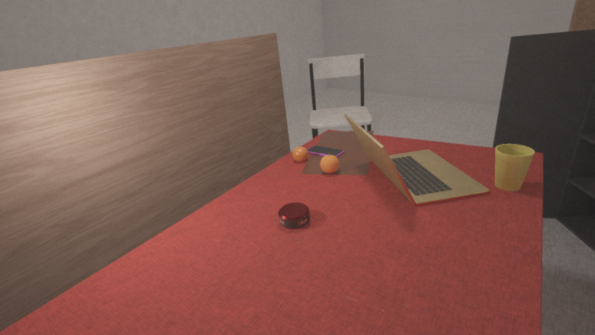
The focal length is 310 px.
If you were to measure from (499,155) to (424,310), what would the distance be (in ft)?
1.758

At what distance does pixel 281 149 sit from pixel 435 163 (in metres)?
0.848

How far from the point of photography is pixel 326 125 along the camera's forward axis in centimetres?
215.5

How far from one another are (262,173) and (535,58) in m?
1.325

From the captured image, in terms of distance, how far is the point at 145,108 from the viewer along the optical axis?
41.44 inches

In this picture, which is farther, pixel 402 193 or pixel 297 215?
pixel 402 193

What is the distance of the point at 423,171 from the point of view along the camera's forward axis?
1026mm

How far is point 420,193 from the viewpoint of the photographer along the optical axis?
903 mm

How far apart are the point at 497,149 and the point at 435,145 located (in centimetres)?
34.0

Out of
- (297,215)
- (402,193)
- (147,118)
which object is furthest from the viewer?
(147,118)

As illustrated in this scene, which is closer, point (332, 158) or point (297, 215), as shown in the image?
point (297, 215)

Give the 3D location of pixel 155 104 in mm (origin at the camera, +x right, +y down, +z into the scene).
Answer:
(-487, -218, 1078)

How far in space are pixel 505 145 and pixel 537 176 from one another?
158mm

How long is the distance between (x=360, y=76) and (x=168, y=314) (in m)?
2.144

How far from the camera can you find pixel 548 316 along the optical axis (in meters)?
1.193

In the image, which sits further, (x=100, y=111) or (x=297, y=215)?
(x=100, y=111)

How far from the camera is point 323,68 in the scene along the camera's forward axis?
238.1cm

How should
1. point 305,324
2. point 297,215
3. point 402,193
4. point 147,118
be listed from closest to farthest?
point 305,324, point 297,215, point 402,193, point 147,118

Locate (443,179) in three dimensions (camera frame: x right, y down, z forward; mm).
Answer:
(448, 38, 962)

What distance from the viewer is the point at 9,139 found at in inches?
30.81

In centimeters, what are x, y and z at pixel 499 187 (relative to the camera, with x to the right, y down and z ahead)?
(58.2, 5.7, 90.7)

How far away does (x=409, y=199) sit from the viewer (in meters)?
0.869

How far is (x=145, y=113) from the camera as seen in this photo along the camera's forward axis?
1053mm
